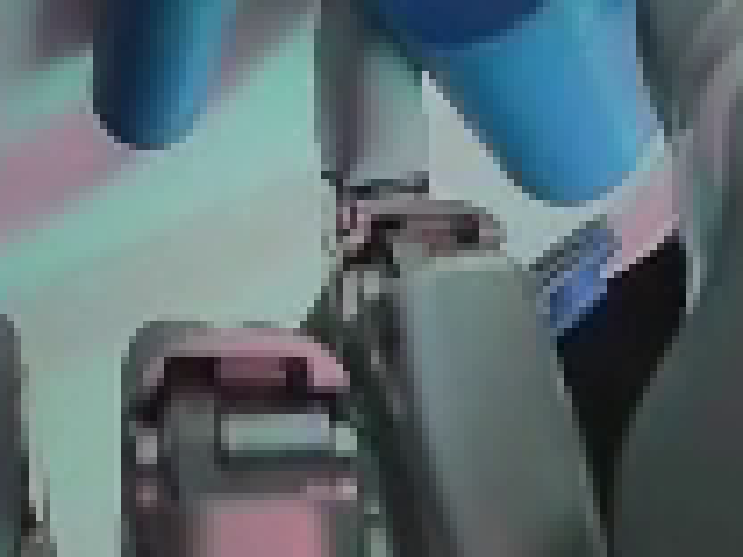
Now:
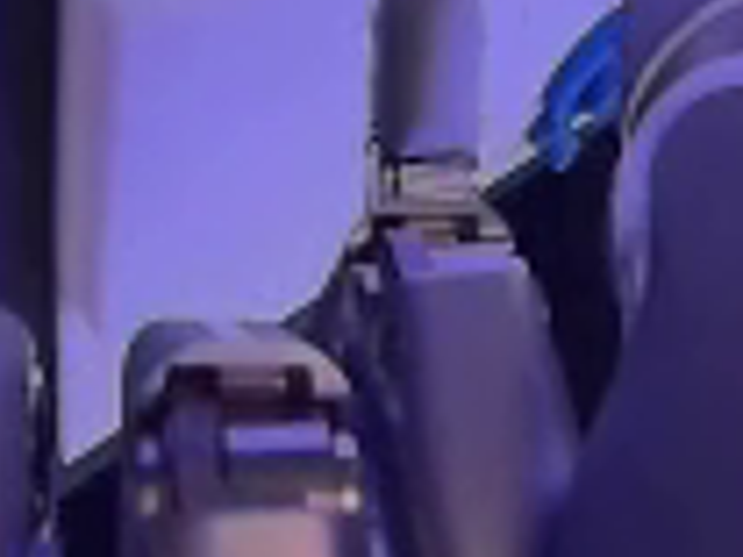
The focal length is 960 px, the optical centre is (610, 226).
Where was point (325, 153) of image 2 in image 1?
hidden
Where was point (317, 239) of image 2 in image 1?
hidden
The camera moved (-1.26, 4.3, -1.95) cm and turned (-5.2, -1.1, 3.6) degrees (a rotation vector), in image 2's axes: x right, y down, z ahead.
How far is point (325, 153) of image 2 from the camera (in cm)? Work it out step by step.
In image 1: hidden, so can't triangulate
Depth by eye ≈ 28.3 cm
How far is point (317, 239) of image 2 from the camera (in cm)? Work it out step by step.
In image 1: hidden, so can't triangulate
Depth by eye ≈ 33.1 cm
